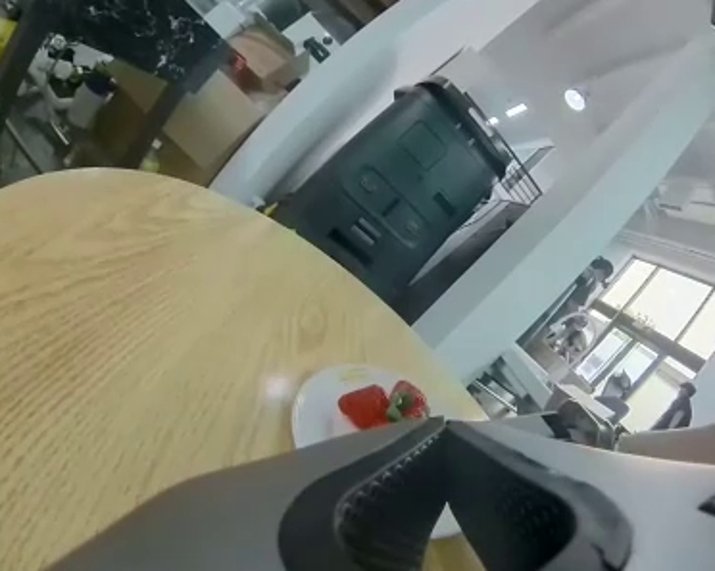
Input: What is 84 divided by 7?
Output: It's 12
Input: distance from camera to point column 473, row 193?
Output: It's 1025 mm away.
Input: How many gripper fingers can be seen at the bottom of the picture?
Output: There are two gripper fingers.
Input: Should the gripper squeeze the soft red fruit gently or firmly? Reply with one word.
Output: Gently
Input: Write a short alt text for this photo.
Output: A gripper reaches over a round wooden table towards a white plate with red fruit on it.
